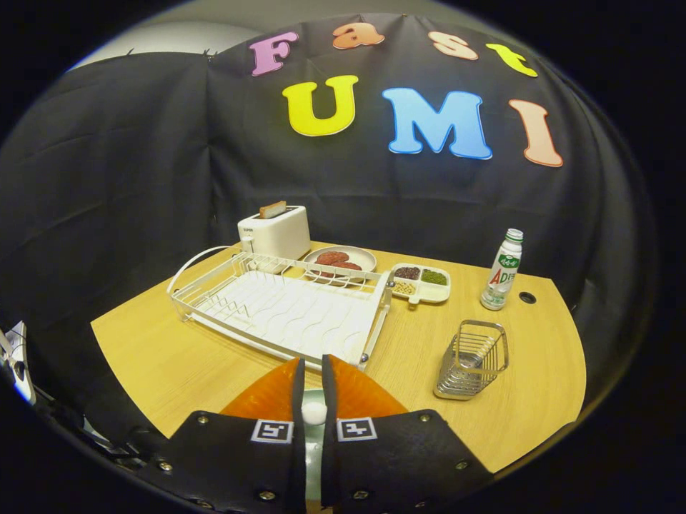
Operator: Measured from the camera, is the small bottle near (501, 270) farther than the white toaster near (276, 232)? Write 1 for yes and 0 for no.
Robot: 0
Operator: Could you tell me how far apart the white toaster near (276, 232) and the small bottle near (501, 270) really are in centimetres? No need to be exact. Number only.
Robot: 53
Operator: Which one is closer up, the spot at pixel (431, 288) or the spot at pixel (294, 209)?
Robot: spot at pixel (431, 288)
Operator: Now determine: the spot at pixel (282, 153) or the spot at pixel (459, 198), which is farther from the camera?
Robot: spot at pixel (282, 153)
Operator: What's the depth to the spot at pixel (227, 126) in centimetres? No need to be exact. Number only.
Robot: 79
Operator: The spot at pixel (492, 162) is how far from the camera in centimetres? No need to be exact. Number only.
Robot: 58
Operator: Estimate the camera's range to the spot at pixel (120, 226). Measure in centimetres. No need to be exact. Number only.
Robot: 55
